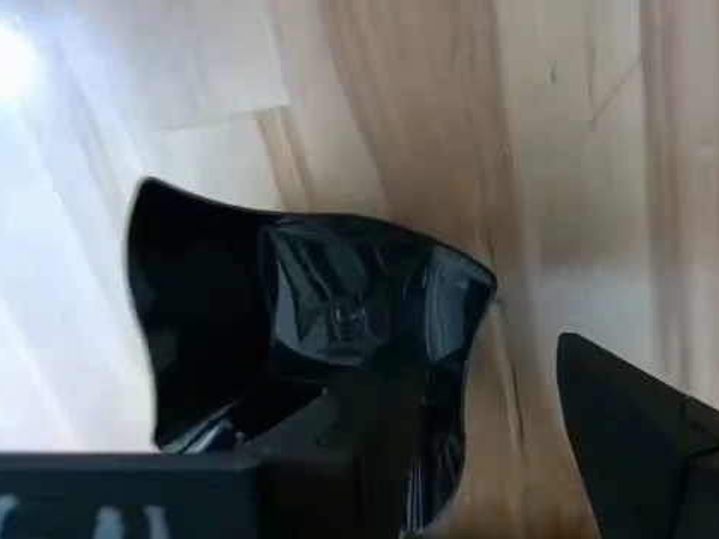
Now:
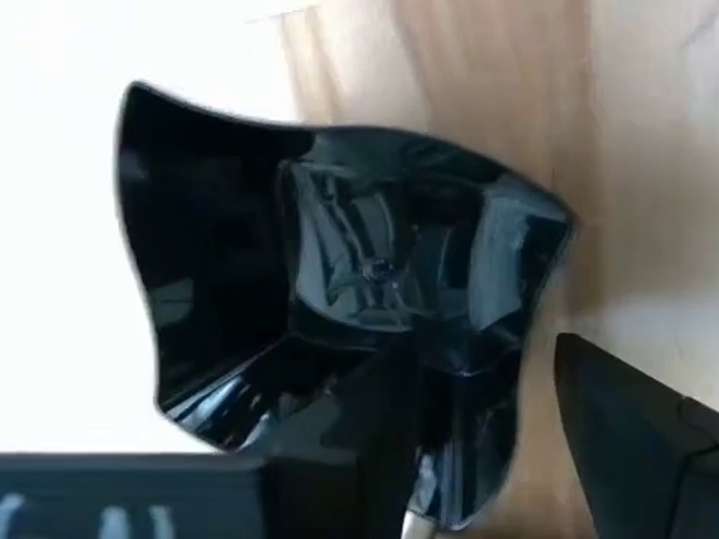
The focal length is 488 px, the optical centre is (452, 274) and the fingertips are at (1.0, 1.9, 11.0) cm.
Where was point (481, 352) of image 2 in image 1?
[436, 381]
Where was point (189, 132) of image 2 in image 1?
[189, 217]
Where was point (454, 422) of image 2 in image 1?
[414, 445]
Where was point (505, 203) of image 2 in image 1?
[449, 263]
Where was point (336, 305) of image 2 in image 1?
[307, 340]
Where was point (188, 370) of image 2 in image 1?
[180, 410]
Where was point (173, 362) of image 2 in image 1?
[167, 404]
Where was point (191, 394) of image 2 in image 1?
[184, 430]
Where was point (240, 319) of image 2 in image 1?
[227, 367]
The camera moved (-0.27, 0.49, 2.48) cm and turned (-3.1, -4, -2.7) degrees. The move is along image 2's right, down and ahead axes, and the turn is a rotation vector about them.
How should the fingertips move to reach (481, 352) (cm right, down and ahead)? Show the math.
In image 1: (436, 381)
Lens distortion: small
With the camera's turn undone = (436, 381) rotated by (3.1, 4, 2.7) degrees = (466, 354)
Parallax in x = 466 - 481 = -15 px
Pixels from centre = 466 - 452 = 14 px
Depth = (focal length · move right - pixels from centre · move ahead) / parallax = (488 · (-0.27) - 14 · 2.48) / (-15) = (-131.76 - 34.72) / (-15) = -166.48 / (-15) = 11.1 cm
Right of the camera = (x - centre x) · depth / focal length = (481 - 452) · 11.1 / 488 = 0.7 cm
Down from the camera = (y - centre y) · depth / focal length = (352 - 274) · 11.1 / 488 = 1.8 cm
Offset = (right, down, depth) - fingertips = (0.7, 1.8, 11.1) - (1.0, 1.9, 11.0) = (-0.3, -0.1, 0.1) cm
Would the fingertips close on that exact spot? yes
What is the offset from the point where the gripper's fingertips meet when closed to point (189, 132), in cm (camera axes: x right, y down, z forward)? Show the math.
In image 1: (189, 217)
Lens distortion: small
With the camera's turn undone = (189, 217) rotated by (3.1, 4, 2.7) degrees = (233, 181)
Parallax in y = 181 - 132 = 49 px
Pixels from centre = 181 - 274 = -93 px
Depth = (focal length · move down - pixels from centre · move ahead) / parallax = (488 · 0.49 - (-93) · 2.48) / 49 = (239.12 - (-230.64)) / 49 = 469.76 / 49 = 9.6 cm
Right of the camera = (x - centre x) · depth / focal length = (189 - 452) · 9.6 / 488 = -5.2 cm
Down from the camera = (y - centre y) · depth / focal length = (132 - 274) · 9.6 / 488 = -2.8 cm
Offset = (right, down, depth) - fingertips = (-5.2, -2.8, 9.6) - (1.0, 1.9, 11.0) = (-6.2, -4.7, -1.4) cm
Would the fingertips close on that exact spot? no
